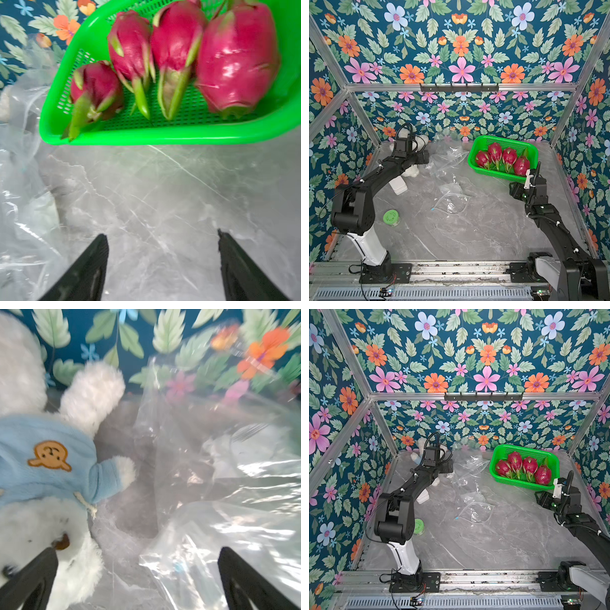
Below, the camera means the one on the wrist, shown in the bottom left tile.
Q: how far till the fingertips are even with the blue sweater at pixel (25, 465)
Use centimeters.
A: 8.1
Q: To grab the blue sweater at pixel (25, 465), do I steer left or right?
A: left
